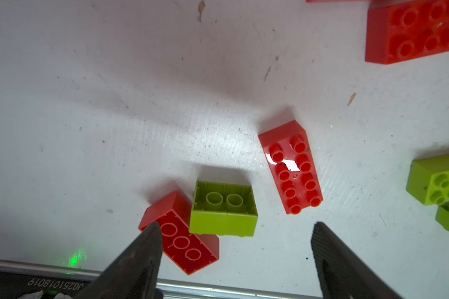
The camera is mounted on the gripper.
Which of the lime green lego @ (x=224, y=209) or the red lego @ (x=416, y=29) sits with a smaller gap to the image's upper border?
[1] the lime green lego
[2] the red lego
2
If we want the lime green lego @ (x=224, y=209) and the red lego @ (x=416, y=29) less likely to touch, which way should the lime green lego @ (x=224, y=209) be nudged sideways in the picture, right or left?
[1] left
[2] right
1
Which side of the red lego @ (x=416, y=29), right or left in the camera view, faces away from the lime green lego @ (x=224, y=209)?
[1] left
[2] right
2
